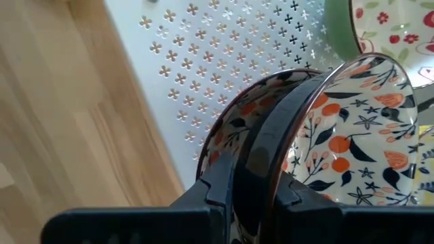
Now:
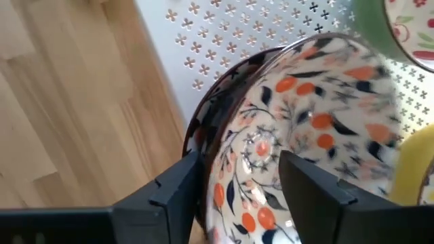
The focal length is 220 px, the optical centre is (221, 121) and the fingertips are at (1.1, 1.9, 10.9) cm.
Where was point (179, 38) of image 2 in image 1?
[154, 46]
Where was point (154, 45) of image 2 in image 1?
[125, 52]
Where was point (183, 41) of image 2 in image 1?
[158, 49]
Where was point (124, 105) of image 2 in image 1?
[93, 110]
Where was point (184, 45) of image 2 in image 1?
[159, 54]
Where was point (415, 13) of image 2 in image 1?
[378, 29]
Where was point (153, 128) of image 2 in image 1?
[125, 132]
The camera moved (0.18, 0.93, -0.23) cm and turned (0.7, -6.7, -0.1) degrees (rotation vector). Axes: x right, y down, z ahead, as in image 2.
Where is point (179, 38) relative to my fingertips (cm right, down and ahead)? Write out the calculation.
In image 1: (154, 46)
Lens distortion: small
With the camera's turn undone = (154, 46) rotated by (-0.7, 6.7, 0.1) degrees = (182, 51)
Disparity in y = 51 - 38 = 13 px
Pixels from centre = 51 - 121 = -70 px
Depth = (focal length * move down - pixels from centre * move ahead) / disparity = (220 * 0.93 - (-70) * (-0.23)) / 13 = (204.6 - 16.1) / 13 = 188.5 / 13 = 14.5 cm
Right of the camera = (x - centre x) * depth / focal length = (179 - 221) * 14.5 / 220 = -2.8 cm
Down from the camera = (y - centre y) * depth / focal length = (38 - 121) * 14.5 / 220 = -5.5 cm
From the fingertips = (right, down, depth) - fingertips = (-2.8, -5.5, 14.5) - (1.1, 1.9, 10.9) = (-3.9, -7.4, 3.6) cm
If I closed now, would that point be between the fingertips? no
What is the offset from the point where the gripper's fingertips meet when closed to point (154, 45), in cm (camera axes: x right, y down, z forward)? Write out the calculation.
In image 1: (125, 52)
Lens distortion: small
With the camera's turn undone = (125, 52) rotated by (-0.7, 6.7, 0.1) degrees = (155, 58)
Disparity in y = 58 - 45 = 13 px
Pixels from centre = 58 - 121 = -63 px
Depth = (focal length * move down - pixels from centre * move ahead) / disparity = (220 * 0.93 - (-63) * (-0.23)) / 13 = (204.6 - 14.49) / 13 = 190.11 / 13 = 14.6 cm
Right of the camera = (x - centre x) * depth / focal length = (154 - 221) * 14.6 / 220 = -4.4 cm
Down from the camera = (y - centre y) * depth / focal length = (45 - 121) * 14.6 / 220 = -5.0 cm
From the fingertips = (right, down, depth) - fingertips = (-4.4, -5.0, 14.6) - (1.1, 1.9, 10.9) = (-5.5, -6.9, 3.7) cm
If I closed now, would that point be between the fingertips? no
